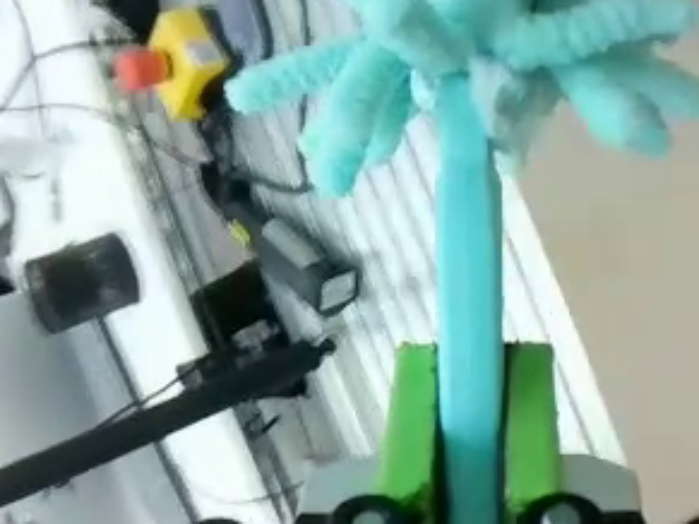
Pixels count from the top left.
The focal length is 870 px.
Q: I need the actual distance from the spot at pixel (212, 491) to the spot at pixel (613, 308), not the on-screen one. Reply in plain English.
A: distance from the spot at pixel (212, 491) to the spot at pixel (613, 308) is roughly 63.0 centimeters
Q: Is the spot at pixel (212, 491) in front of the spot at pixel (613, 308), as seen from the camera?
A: no
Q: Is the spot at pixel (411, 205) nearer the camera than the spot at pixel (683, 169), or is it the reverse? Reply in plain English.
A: Of the spot at pixel (683, 169) and the spot at pixel (411, 205), the one nearer the lens is the spot at pixel (683, 169).
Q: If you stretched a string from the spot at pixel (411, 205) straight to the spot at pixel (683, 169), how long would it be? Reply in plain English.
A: Between the spot at pixel (411, 205) and the spot at pixel (683, 169), the distance is 35.8 centimeters.
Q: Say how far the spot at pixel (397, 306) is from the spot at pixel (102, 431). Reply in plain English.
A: The real-world distance between the spot at pixel (397, 306) and the spot at pixel (102, 431) is approximately 27.0 centimeters.
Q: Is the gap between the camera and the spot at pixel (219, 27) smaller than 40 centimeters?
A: no
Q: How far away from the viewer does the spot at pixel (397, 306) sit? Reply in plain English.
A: Relative to the camera, the spot at pixel (397, 306) sits at a depth of 70.1 centimeters.
